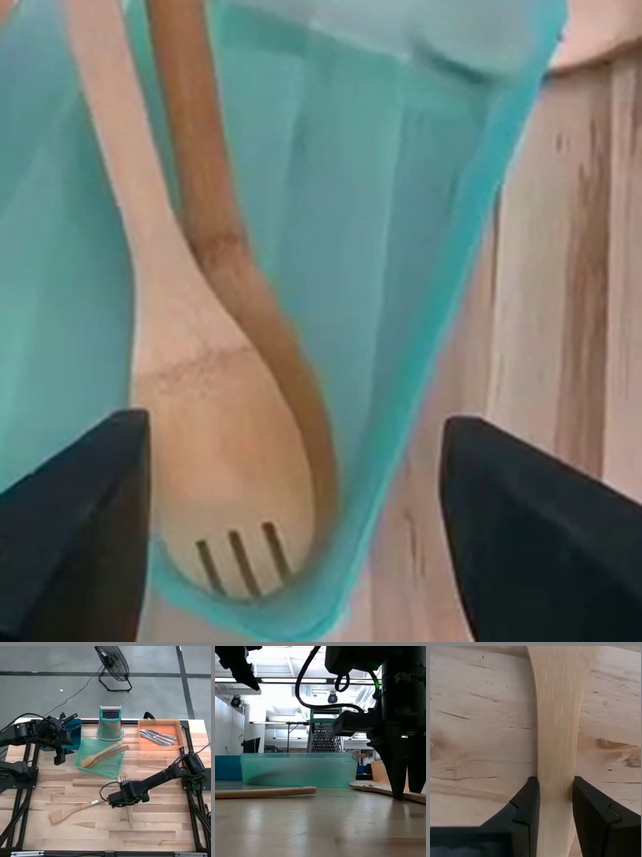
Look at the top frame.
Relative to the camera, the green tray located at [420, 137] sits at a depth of 38.9 cm.
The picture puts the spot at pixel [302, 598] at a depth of 31.7 cm.
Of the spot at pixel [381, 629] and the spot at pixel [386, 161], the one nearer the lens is the spot at pixel [381, 629].
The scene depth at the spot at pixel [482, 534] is 9.4 cm.
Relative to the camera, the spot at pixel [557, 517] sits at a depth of 8.0 cm.
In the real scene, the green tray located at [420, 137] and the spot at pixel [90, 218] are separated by 14.2 cm, point to point.
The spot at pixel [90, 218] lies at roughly 36.5 cm from the camera.
